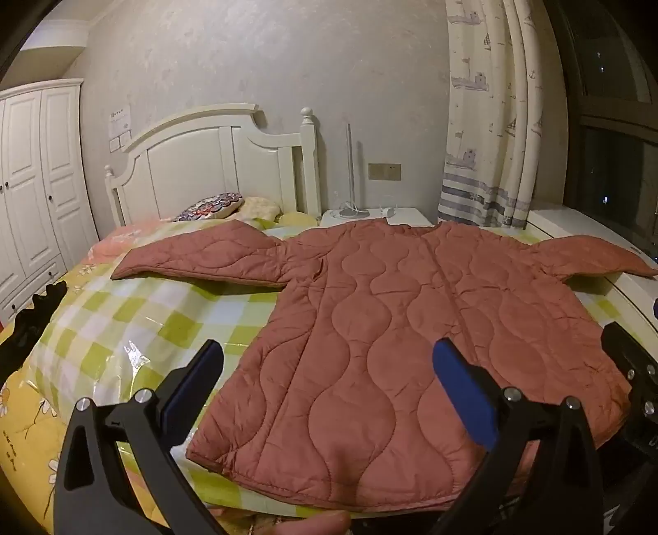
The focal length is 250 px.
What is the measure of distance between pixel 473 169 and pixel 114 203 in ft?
7.422

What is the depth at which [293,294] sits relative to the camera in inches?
15.04

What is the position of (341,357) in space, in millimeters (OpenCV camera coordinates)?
(15, 97, 272)

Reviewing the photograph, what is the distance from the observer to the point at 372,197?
134.7 cm

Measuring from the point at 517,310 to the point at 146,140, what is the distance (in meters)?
1.913

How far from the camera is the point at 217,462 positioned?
166 mm

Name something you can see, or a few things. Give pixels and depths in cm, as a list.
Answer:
- checked bedspread (144, 321): 31.7 cm
- quilted jacket (370, 329): 30.6 cm

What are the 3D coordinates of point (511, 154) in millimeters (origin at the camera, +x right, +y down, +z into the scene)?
(622, -391, 623)

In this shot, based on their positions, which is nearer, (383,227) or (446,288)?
(446,288)

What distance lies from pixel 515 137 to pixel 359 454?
867mm

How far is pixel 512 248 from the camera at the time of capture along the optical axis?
455mm

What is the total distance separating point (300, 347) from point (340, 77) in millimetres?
1322

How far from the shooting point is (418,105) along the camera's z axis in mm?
1073

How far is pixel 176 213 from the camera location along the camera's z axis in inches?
55.57

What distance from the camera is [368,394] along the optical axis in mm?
227

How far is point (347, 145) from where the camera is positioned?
122.0 centimetres

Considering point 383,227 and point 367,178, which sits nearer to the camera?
point 383,227

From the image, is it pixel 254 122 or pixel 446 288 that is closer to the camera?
pixel 446 288
